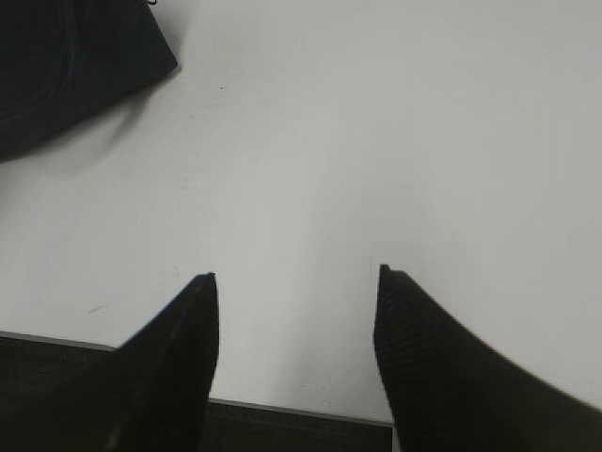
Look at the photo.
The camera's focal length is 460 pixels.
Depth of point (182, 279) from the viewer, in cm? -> Approximately 36.3 centimeters.
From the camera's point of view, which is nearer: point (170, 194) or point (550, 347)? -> Point (550, 347).
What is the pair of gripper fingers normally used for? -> They are used to grasp and hold objects so they can be picked up or moved.
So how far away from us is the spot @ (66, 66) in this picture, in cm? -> Approximately 37.7 centimeters.
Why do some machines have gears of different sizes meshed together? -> Gears of different sizes change the speed and turning force passed from one shaft to another.
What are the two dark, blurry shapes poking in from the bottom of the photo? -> The gripper's fingers
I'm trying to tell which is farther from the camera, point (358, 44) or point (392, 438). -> Point (358, 44).
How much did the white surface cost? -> I can't tell its price from the photo.
